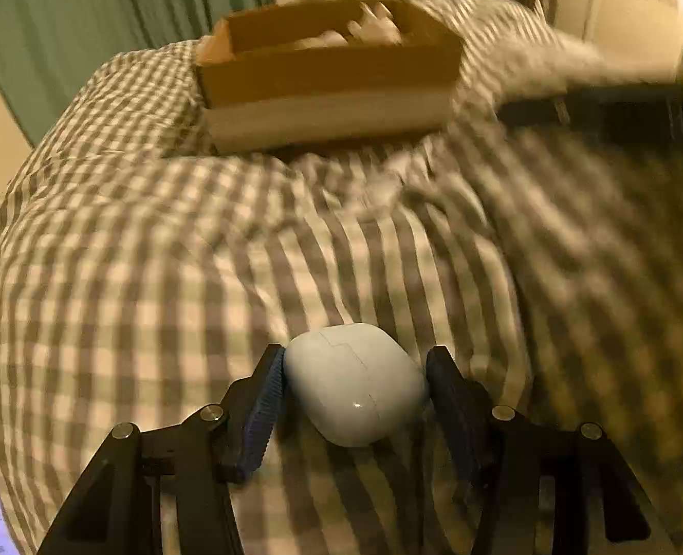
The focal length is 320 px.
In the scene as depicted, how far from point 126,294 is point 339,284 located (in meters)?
0.100

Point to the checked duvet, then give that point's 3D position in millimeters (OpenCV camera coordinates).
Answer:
(163,255), at (-76, -9, 119)

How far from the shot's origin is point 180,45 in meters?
0.380

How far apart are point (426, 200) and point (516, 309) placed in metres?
0.083

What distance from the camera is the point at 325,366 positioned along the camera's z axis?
95 millimetres

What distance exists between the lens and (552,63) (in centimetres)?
16.6

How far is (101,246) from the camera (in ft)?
0.386

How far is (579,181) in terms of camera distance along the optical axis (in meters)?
0.118

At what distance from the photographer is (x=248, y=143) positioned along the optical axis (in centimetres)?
23.1

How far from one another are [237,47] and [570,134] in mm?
353

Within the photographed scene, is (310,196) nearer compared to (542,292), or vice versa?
(542,292)

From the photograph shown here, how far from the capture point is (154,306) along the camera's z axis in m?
0.108

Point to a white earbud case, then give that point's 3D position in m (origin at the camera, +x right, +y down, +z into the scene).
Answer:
(356, 391), at (0.004, 0.033, 0.088)

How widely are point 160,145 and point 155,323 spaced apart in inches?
7.72

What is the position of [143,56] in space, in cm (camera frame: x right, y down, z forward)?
(-28.0, -30.3, 29.2)

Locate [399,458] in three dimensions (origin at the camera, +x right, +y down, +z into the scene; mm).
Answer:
(21, 70, 106)

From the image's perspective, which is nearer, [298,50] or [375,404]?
[375,404]

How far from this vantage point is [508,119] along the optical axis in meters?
0.104

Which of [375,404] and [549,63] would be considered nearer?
[375,404]
